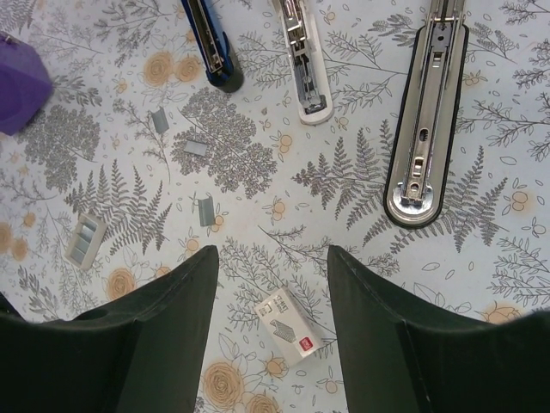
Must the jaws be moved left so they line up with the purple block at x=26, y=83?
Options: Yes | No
Yes
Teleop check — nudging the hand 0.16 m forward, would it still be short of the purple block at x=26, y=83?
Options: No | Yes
Yes
